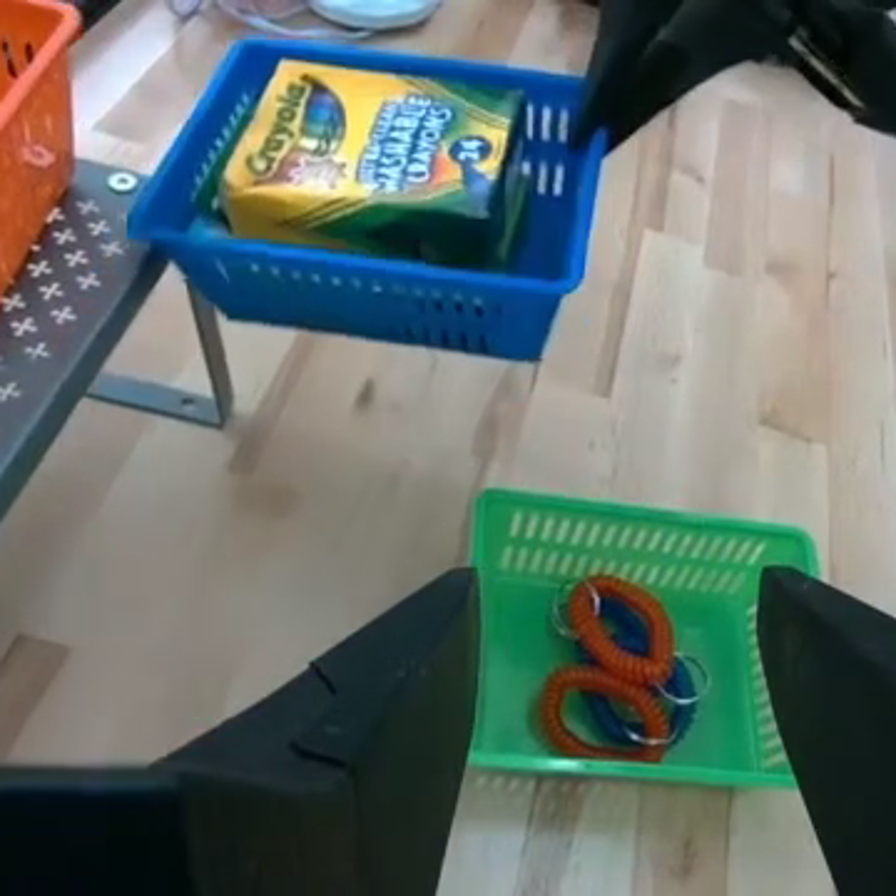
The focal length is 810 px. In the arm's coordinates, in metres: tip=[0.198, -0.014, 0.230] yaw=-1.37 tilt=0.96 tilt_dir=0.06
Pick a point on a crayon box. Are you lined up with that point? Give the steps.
Crayon box: pixel (389, 155)
Where the gripper would land if lowered straight down: (448, 857)
Error right in the picture ~ -0.052 m
Error up in the picture ~ 0.205 m
Picture right, in the arm's axes = (cos(yaw), sin(yaw)) = (cos(-1.37), sin(-1.37)) = (0.199, -0.980)
Picture up, in the arm's axes = (-sin(yaw), cos(yaw)) = (0.980, 0.199)
Move = error right * picture right + error up * picture up = -0.052 * (0.199, -0.980) + 0.205 * (0.980, 0.199) = (0.191, 0.092) m
Target = tip + move = (0.198, -0.014) + (0.191, 0.092) = (0.389, 0.078) m
Length of the move = sqrt(0.191**2 + 0.092**2) = 0.212 m
Lined up (within 0.02 m)? 0.212 >= 0.02, so no
